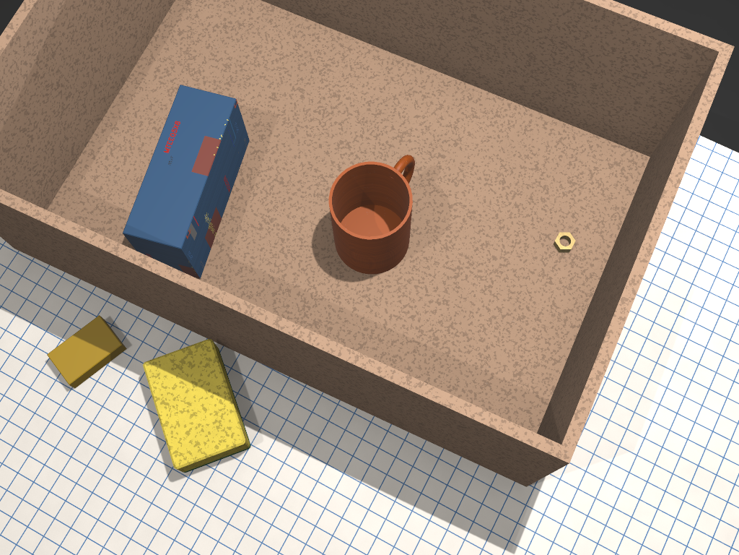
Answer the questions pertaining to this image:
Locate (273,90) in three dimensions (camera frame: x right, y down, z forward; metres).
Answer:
(-0.109, -0.214, 1.040)

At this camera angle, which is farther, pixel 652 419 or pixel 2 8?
pixel 2 8

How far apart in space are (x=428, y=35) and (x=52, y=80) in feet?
1.291

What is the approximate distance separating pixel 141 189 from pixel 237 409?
9.38 inches

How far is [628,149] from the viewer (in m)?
1.011

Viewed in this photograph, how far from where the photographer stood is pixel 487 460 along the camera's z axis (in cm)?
86.4

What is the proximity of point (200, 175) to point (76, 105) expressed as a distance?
0.177 meters

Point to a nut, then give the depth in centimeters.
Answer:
(566, 237), 97.5 centimeters

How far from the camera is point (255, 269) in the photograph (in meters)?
0.975

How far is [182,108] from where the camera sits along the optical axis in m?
0.926

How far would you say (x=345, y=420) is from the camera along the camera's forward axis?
928 mm

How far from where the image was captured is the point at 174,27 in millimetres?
1067

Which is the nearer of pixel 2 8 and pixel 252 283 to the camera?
pixel 252 283

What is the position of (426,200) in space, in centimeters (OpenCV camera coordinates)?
(6.3, -8.4, 99.7)

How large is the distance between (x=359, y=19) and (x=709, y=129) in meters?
0.980

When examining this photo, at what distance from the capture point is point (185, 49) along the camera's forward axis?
41.64 inches

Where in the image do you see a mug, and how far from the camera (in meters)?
(372, 213), 0.989 meters

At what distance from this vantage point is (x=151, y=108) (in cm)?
103.5

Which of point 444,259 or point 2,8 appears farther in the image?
point 2,8
